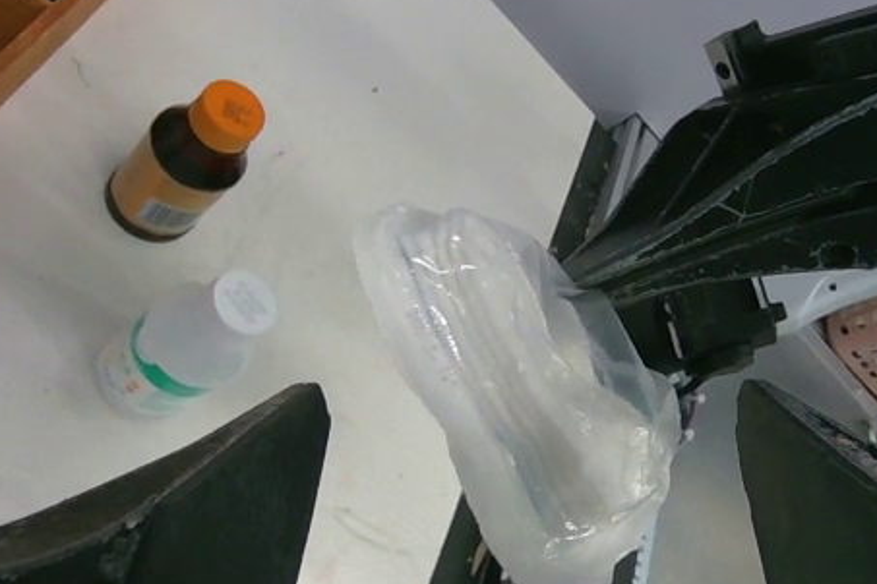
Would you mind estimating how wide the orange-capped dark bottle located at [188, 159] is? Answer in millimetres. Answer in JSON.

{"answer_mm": 41}

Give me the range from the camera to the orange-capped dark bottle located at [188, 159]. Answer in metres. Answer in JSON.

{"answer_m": 0.332}

